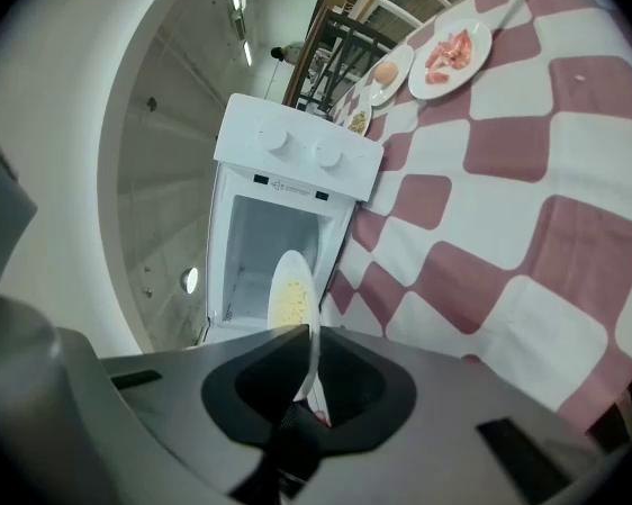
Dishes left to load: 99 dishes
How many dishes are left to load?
99 dishes
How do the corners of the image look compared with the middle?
Darker than the middle.
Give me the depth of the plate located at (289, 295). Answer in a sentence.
Looking through the camera, the plate located at (289, 295) is about 0.18 metres away.
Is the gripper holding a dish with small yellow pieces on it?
Yes, it is.
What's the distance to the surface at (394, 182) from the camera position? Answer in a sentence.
The estimated depth of the surface at (394, 182) from the camera is 0.23 metres.
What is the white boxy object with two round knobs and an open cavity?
It looks like a microwave oven.
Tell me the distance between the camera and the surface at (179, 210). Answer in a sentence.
The surface at (179, 210) sits 3.20 metres from the camera.
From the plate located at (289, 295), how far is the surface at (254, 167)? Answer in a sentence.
The segment joining the plate located at (289, 295) and the surface at (254, 167) has a length of 0.17 metres.
